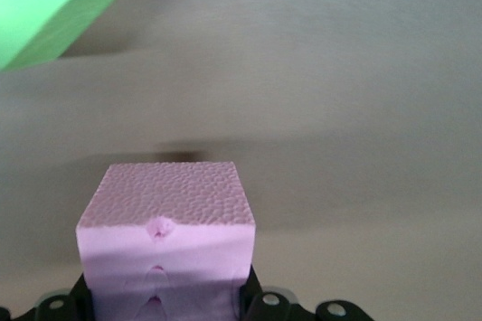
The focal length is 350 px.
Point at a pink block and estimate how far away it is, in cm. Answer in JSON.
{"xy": [165, 231], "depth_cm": 11.6}
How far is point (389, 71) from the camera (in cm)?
19.0
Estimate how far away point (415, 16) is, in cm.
18.1
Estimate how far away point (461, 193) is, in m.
0.215
